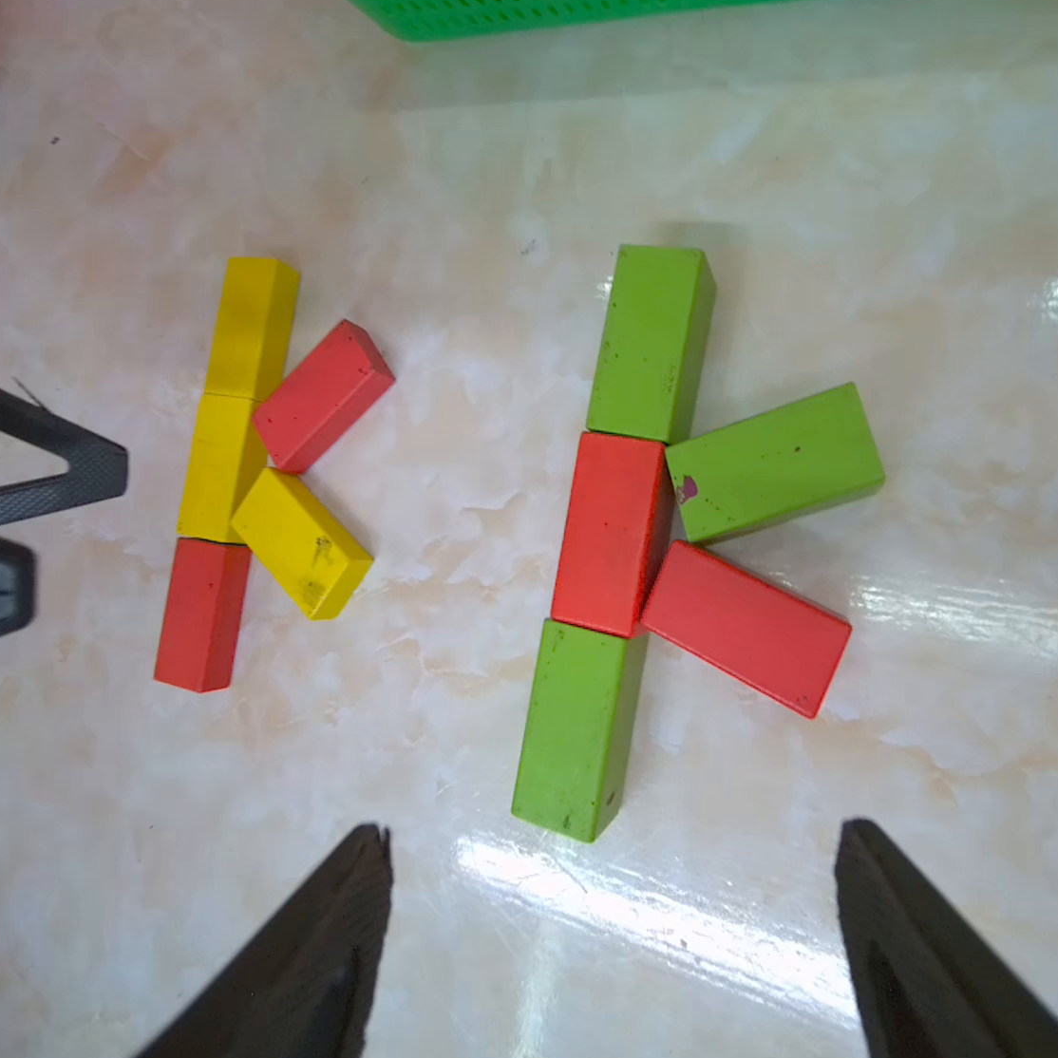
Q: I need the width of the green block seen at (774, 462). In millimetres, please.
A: 30mm
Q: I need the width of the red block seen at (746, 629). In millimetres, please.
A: 28mm
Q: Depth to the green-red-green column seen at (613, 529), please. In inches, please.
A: 8in
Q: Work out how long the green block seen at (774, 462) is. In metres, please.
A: 0.06m
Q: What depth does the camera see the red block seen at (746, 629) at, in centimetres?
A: 19cm
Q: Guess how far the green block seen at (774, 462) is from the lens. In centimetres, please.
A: 19cm
